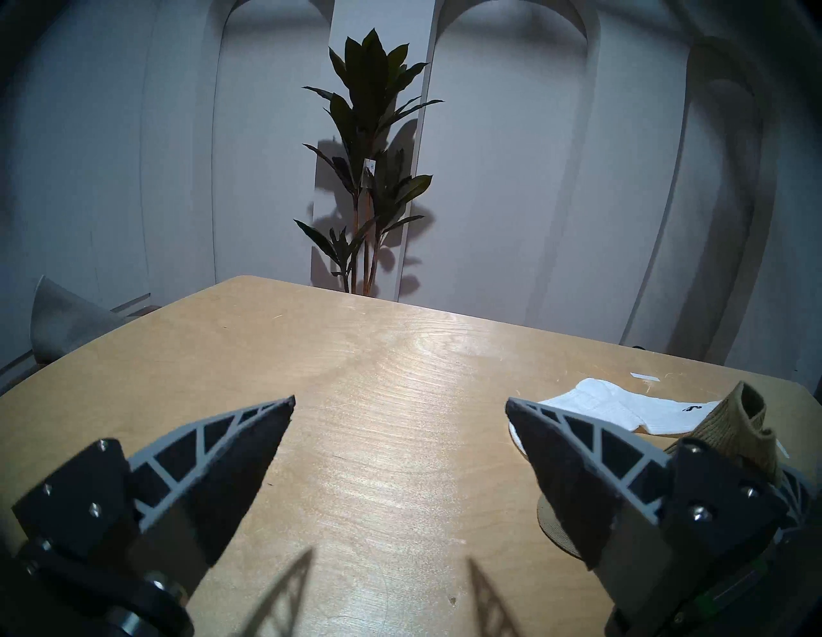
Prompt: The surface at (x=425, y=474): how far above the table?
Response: Its height is 0.0 centimetres.

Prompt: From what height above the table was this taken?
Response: It's 18.4 centimetres up.

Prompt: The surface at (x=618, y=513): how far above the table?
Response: It's 12.9 centimetres up.

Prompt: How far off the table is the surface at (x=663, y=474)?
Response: Its height is 13.7 centimetres.

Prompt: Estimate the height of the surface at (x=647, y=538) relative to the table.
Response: It's 12.7 centimetres up.

